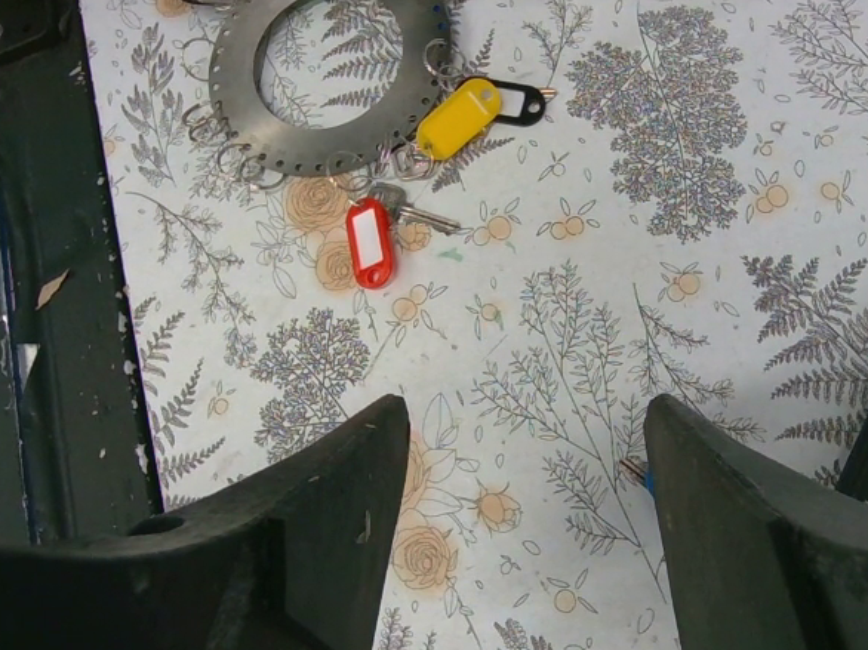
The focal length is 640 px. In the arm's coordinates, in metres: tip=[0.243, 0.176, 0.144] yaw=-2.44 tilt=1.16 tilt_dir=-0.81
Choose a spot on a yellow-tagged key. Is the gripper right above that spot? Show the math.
Yellow-tagged key: pixel (468, 111)
Where the gripper would land: (572, 459)
Error right in the image ≈ -0.047 m
Error up in the image ≈ 0.171 m
Image right, in the arm's axes = (cos(yaw), sin(yaw)) = (cos(-2.44), sin(-2.44)) = (-0.764, -0.645)
Image up, in the arm's axes = (-sin(yaw), cos(yaw)) = (0.645, -0.764)
Move = error right * image right + error up * image up = -0.047 * (-0.764, -0.645) + 0.171 * (0.645, -0.764) = (0.146, -0.100) m
Target = tip + move = (0.243, 0.176) + (0.146, -0.100) = (0.389, 0.076) m
Distance to move = sqrt(0.146^2 + (-0.100)^2) = 0.177 m
Lined up (within 0.02 m)? 0.177 >= 0.02, so no
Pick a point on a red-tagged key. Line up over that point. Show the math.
Red-tagged key: pixel (368, 215)
Where the gripper would land: (572, 459)
Error right in the image ≈ -0.099 m
Error up in the image ≈ 0.120 m
Image right, in the arm's axes = (cos(yaw), sin(yaw)) = (cos(-2.44), sin(-2.44)) = (-0.764, -0.645)
Image up, in the arm's axes = (-sin(yaw), cos(yaw)) = (0.645, -0.764)
Move = error right * image right + error up * image up = -0.099 * (-0.764, -0.645) + 0.120 * (0.645, -0.764) = (0.153, -0.028) m
Target = tip + move = (0.243, 0.176) + (0.153, -0.028) = (0.396, 0.148) m
Distance to move = sqrt(0.153^2 + (-0.028)^2) = 0.156 m
Lined up before the move (within 0.02 m)? 0.156 >= 0.02, so no
